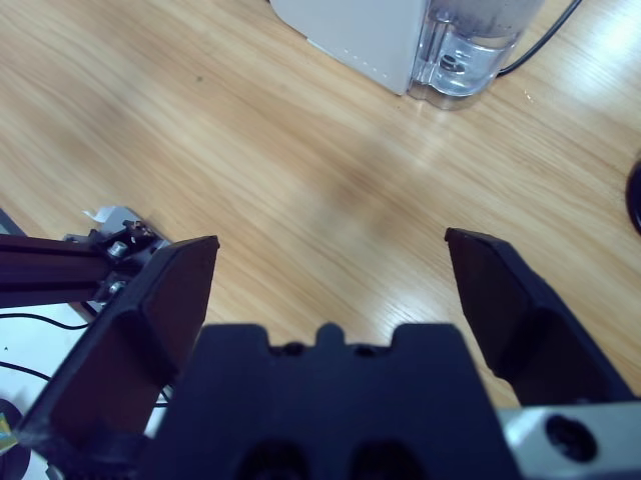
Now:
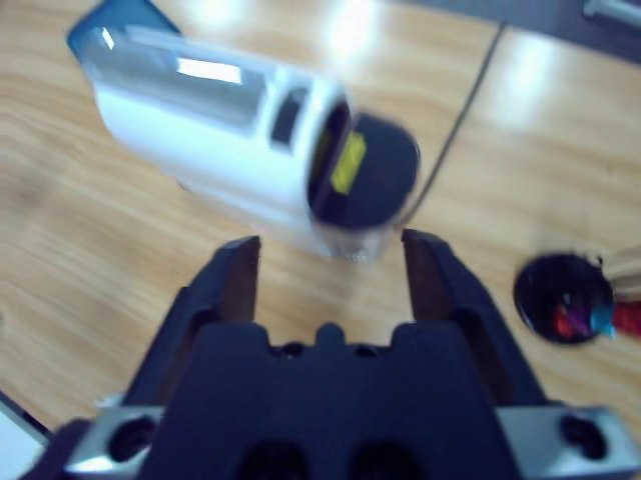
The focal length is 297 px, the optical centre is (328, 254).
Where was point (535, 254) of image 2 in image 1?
out of view
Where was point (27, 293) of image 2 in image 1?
[26, 81]
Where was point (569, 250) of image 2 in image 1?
out of view
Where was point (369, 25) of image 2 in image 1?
out of view
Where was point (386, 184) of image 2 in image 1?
out of view
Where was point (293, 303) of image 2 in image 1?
[341, 145]
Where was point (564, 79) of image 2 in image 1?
out of view
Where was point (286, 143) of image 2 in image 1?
out of view
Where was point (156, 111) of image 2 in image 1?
out of view
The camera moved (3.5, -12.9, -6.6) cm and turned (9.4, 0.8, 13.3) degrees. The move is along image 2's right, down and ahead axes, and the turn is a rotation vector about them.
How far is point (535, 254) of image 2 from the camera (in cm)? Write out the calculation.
Match in image 1: out of view, so can't triangulate
Depth ~ 37.3 cm
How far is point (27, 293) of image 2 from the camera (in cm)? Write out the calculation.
Match in image 1: (26, 81)
Lens distortion: too large to triangulate
Depth ~ 45.4 cm
